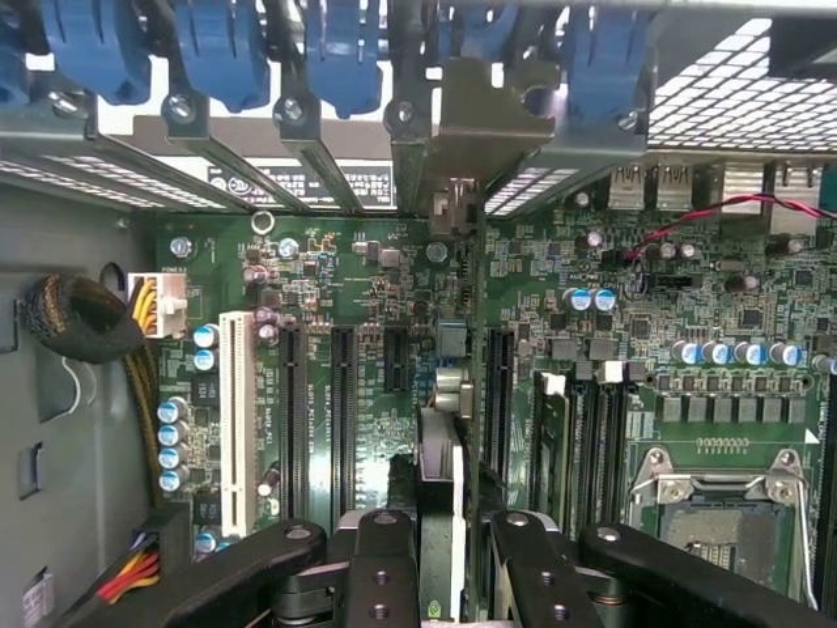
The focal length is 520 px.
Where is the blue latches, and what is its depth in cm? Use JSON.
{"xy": [216, 54], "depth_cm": 7.8}
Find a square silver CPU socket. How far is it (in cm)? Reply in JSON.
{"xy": [719, 503], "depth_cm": 21.2}
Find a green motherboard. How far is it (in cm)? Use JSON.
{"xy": [391, 281], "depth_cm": 20.4}
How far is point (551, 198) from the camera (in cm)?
15.2
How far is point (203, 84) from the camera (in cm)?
8.2
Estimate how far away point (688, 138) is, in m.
0.154
